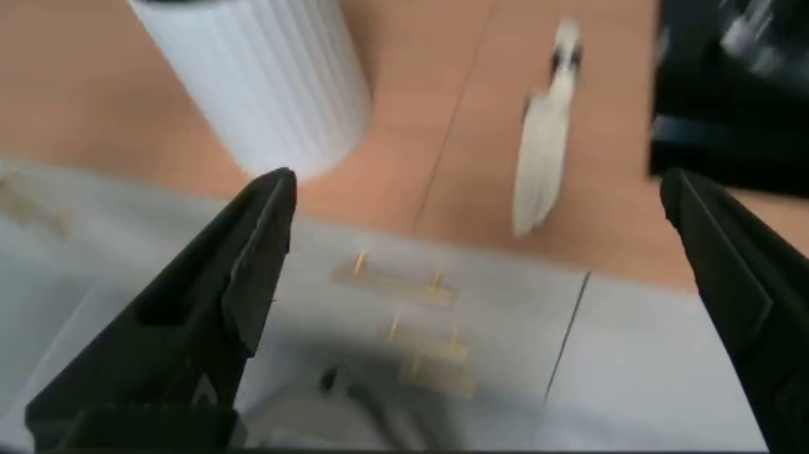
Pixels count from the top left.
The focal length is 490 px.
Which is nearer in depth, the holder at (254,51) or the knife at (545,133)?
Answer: Looks like the holder.
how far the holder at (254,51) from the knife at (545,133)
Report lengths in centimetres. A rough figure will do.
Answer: About 24cm.
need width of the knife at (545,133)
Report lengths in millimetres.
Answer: Roughly 41mm.
